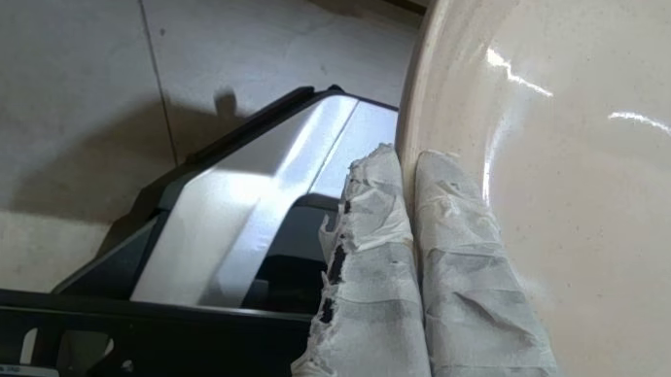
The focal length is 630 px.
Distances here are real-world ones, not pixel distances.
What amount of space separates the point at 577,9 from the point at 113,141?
61.7cm

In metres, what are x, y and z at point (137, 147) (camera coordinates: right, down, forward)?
(-0.222, -0.046, 0.723)

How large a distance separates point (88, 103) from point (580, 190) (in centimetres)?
62.2

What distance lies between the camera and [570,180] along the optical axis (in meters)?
0.180

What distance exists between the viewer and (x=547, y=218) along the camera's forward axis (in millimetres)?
177

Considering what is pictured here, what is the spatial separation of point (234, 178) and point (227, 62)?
0.915 feet

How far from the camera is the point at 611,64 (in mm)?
184

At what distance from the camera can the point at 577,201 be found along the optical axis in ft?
0.593

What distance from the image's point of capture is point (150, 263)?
0.511 m

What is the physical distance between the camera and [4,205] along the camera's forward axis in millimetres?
666

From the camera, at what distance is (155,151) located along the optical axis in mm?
731

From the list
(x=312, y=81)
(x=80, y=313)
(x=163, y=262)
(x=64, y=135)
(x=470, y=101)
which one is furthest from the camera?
(x=312, y=81)

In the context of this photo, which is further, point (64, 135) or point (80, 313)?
point (64, 135)

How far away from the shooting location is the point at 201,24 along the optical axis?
74.6 centimetres

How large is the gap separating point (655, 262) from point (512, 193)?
5.7cm

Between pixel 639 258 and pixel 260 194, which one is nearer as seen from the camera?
pixel 639 258

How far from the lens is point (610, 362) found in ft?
0.603

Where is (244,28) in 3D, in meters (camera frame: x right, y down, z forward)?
(-0.108, -0.191, 0.770)

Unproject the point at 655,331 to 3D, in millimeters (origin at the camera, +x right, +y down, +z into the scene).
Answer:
(98, 44, 190)

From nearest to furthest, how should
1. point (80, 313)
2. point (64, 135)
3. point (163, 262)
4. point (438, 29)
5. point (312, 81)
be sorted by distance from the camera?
point (438, 29)
point (80, 313)
point (163, 262)
point (64, 135)
point (312, 81)

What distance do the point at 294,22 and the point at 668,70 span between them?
0.650 m

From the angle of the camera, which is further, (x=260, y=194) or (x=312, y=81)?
(x=312, y=81)

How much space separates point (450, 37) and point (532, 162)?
0.045m
